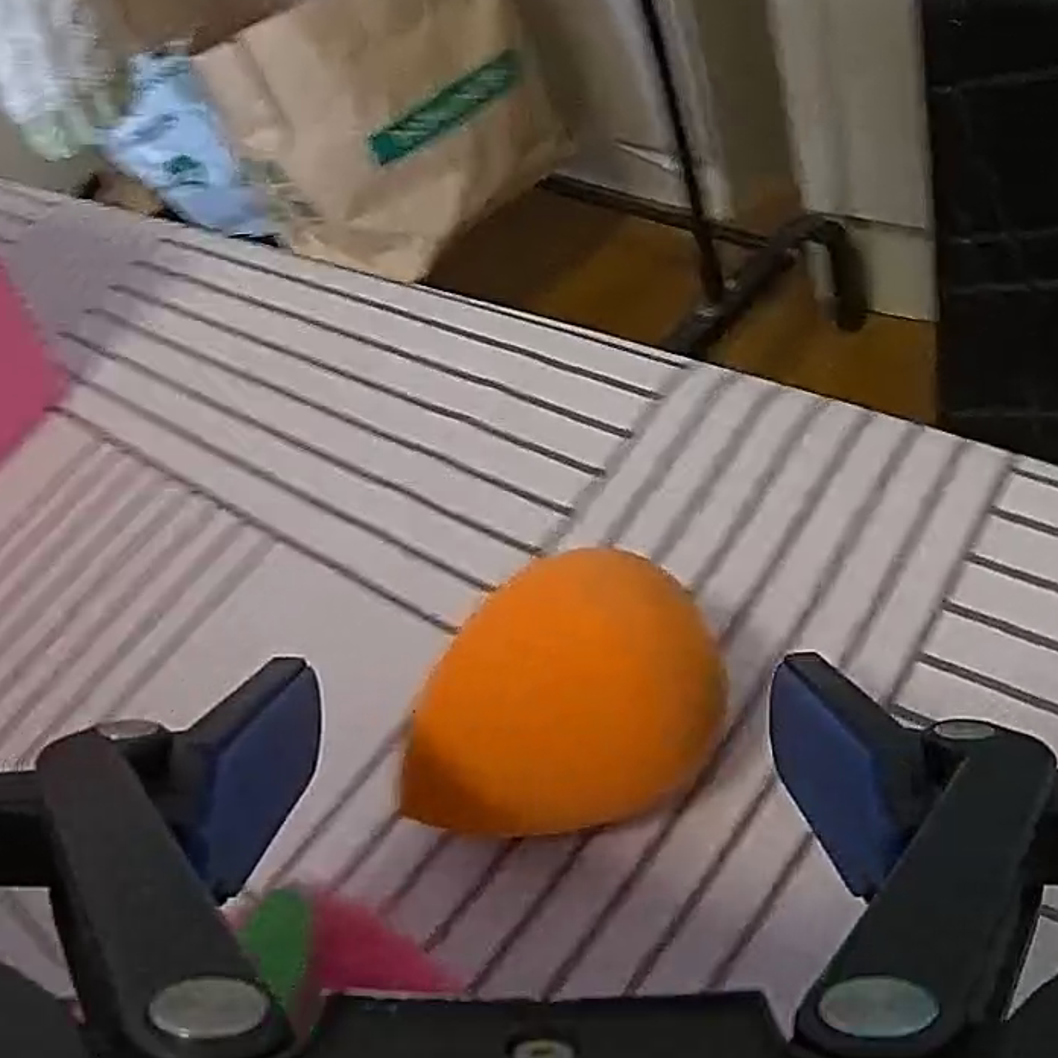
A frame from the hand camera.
In real life, the one that is shorter in length out of the paper bag at (388, 102) and the orange plush is the orange plush.
direction to move the paper bag at (388, 102) to reach the orange plush, left or right: right
In image terms, the vertical direction the paper bag at (388, 102) must move to reach the orange plush is down.
toward the orange plush, the camera-relative depth direction for the paper bag at (388, 102): closer
